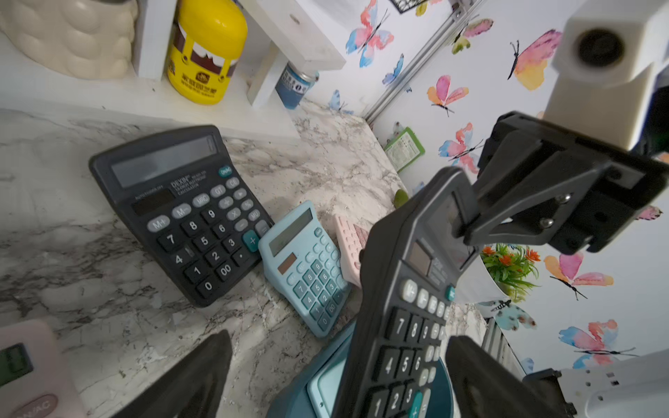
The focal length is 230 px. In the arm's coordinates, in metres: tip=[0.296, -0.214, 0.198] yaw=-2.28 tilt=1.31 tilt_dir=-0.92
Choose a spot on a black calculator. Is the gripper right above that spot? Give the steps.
Black calculator: pixel (182, 199)
Where the gripper would land: (337, 345)
Error right in the picture ≈ -0.086 m
Error up in the picture ≈ 0.133 m
Picture right, in the arm's axes = (cos(yaw), sin(yaw)) = (cos(-2.28), sin(-2.28)) = (-0.651, -0.759)
Picture up, in the arm's axes = (-sin(yaw), cos(yaw)) = (0.759, -0.651)
Move = error right * picture right + error up * picture up = -0.086 * (-0.651, -0.759) + 0.133 * (0.759, -0.651) = (0.157, -0.021) m
Goal = tip + move = (0.296, -0.214) + (0.157, -0.021) = (0.453, -0.235) m
Distance to move = sqrt(0.157^2 + (-0.021)^2) = 0.158 m
Lined up (within 0.02 m)? 0.158 >= 0.02, so no
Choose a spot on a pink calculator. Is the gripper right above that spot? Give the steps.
Pink calculator: pixel (351, 234)
Where the gripper would land: (337, 345)
Error right in the picture ≈ 0.147 m
Error up in the picture ≈ 0.221 m
Picture right, in the arm's axes = (cos(yaw), sin(yaw)) = (cos(-2.28), sin(-2.28)) = (-0.651, -0.759)
Picture up, in the arm's axes = (-sin(yaw), cos(yaw)) = (0.759, -0.651)
Move = error right * picture right + error up * picture up = 0.147 * (-0.651, -0.759) + 0.221 * (0.759, -0.651) = (0.072, -0.255) m
Goal = tip + move = (0.296, -0.214) + (0.072, -0.255) = (0.368, -0.469) m
Distance to move = sqrt(0.072^2 + (-0.255)^2) = 0.265 m
Lined up (within 0.02 m)? 0.265 >= 0.02, so no
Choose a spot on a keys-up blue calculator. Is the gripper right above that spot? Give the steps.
Keys-up blue calculator: pixel (298, 250)
Where the gripper would land: (337, 345)
Error right in the picture ≈ 0.057 m, after correcting for the viewing angle (in raw pixels, the point is left of the landing spot)
Error up in the picture ≈ 0.155 m
Picture right, in the arm's axes = (cos(yaw), sin(yaw)) = (cos(-2.28), sin(-2.28)) = (-0.651, -0.759)
Picture up, in the arm's axes = (-sin(yaw), cos(yaw)) = (0.759, -0.651)
Move = error right * picture right + error up * picture up = 0.057 * (-0.651, -0.759) + 0.155 * (0.759, -0.651) = (0.081, -0.144) m
Goal = tip + move = (0.296, -0.214) + (0.081, -0.144) = (0.377, -0.358) m
Distance to move = sqrt(0.081^2 + (-0.144)^2) = 0.165 m
Lined up (within 0.02 m)? 0.165 >= 0.02, so no
